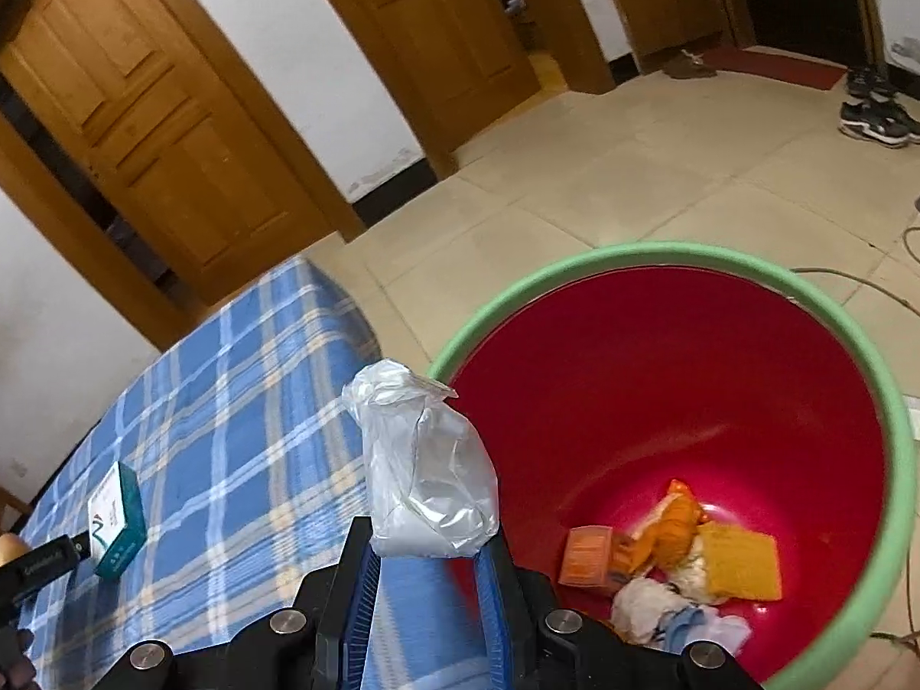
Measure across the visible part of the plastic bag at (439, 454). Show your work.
Real size ≈ 2.9 cm
Edges: (365, 470), (483, 446)
Apparent size = √((483 − 365)² + (470 − 446)²) = 120 px
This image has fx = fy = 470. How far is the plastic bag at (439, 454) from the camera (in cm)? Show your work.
Depth = focal length × real size ÷ apparent size = 470 × 2.9 ÷ 120 = 11.4 cm
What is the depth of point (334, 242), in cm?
183.8
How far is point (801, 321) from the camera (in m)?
0.168
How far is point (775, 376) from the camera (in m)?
0.210
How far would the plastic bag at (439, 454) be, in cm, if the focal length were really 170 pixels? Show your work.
Depth = focal length × real size ÷ apparent size = 170 × 2.9 ÷ 120 = 4.1 cm
